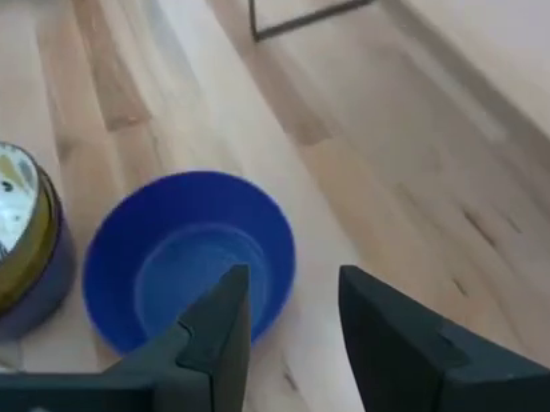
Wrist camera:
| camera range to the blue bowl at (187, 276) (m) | 0.281 |
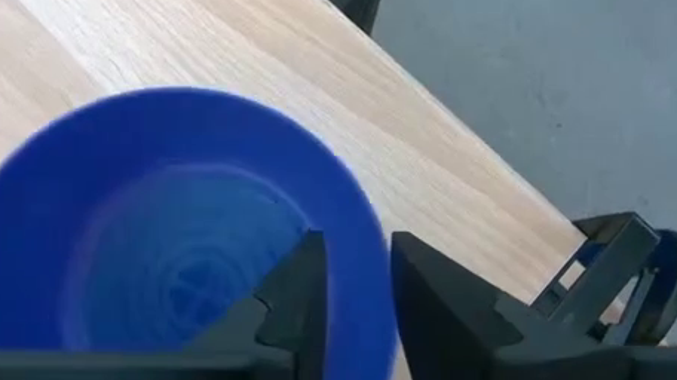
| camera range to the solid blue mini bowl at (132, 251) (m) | 0.144 |
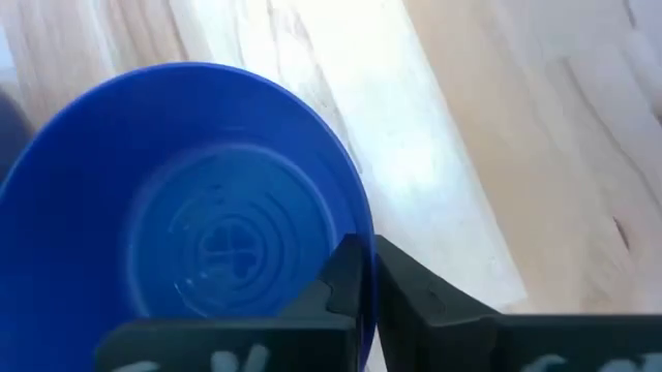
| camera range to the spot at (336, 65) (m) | 0.146 |
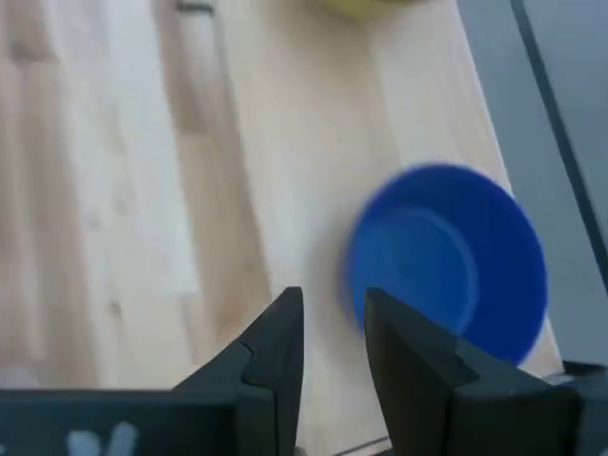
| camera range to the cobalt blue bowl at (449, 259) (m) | 0.283 |
